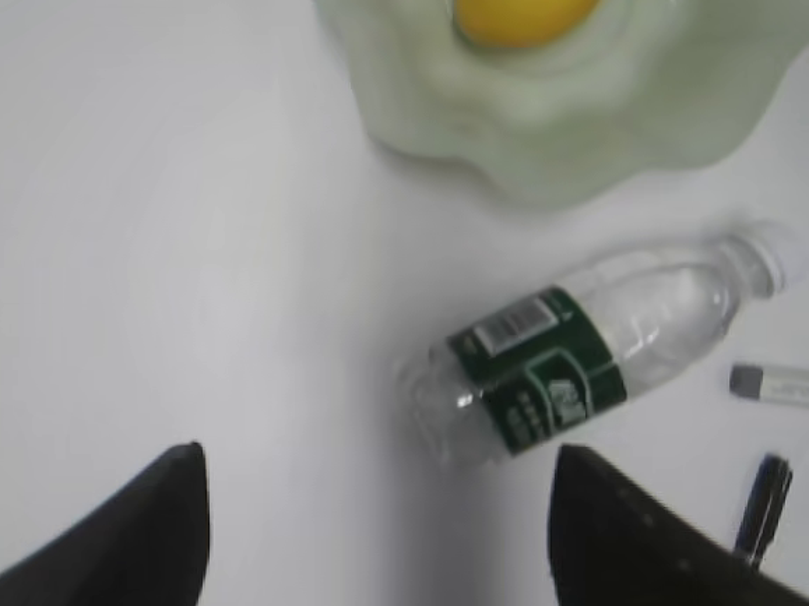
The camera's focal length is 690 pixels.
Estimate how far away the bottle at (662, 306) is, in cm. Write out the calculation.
Actual size: about 18.2 cm
Edge pixels: (420, 427), (799, 238)
Size in the image = sqrt((799 - 420)^2 + (427 - 238)^2) = 424 px
Depth = focal length * actual size / size in the image = 690 * 18.2 / 424 = 29.6 cm
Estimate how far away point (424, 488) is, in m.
0.333
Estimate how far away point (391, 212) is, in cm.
32.3
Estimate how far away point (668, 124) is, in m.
0.289
